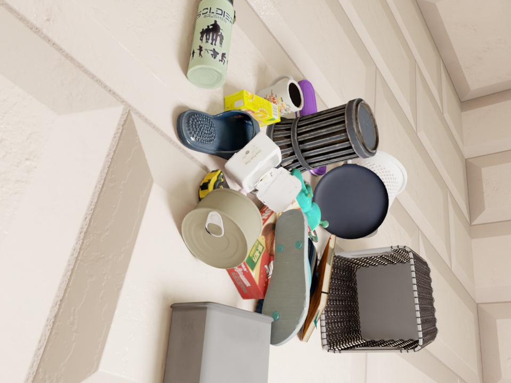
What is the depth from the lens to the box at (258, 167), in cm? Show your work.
Opposite edges: (241, 148), (291, 204)
Physical size across the line of sight ≈ 15.0 cm
Apparent size = √((291 − 241)² + (204 − 148)²) = 75 px
Focal length ≈ 490 px
Distance = focal length × physical size ÷ apparent size = 490 × 15.0 ÷ 75 = 98.0 cm
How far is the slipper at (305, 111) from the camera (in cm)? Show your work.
Opposite edges: (303, 79), (317, 176)
Physical size across the line of sight ≈ 26.7 cm
Apparent size = √((317 − 303)² + (176 − 79)²) = 98 px
Distance = focal length × physical size ÷ apparent size = 490 × 26.7 ÷ 98 = 133.5 cm
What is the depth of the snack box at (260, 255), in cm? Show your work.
Opposite edges: (270, 209), (242, 298)
Physical size across the line of sight ≈ 19.6 cm
Apparent size = √((270 − 242)² + (298 − 209)²) = 93 px
Distance = focal length × physical size ÷ apparent size = 490 × 19.6 ÷ 93 = 103.3 cm
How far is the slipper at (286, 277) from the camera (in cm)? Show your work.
Opposite edges: (299, 209), (277, 345)
Physical size across the line of sight ≈ 26.8 cm
Apparent size = √((299 − 277)² + (345 − 209)²) = 138 px
Distance = focal length × physical size ÷ apparent size = 490 × 26.8 ÷ 138 = 95.2 cm
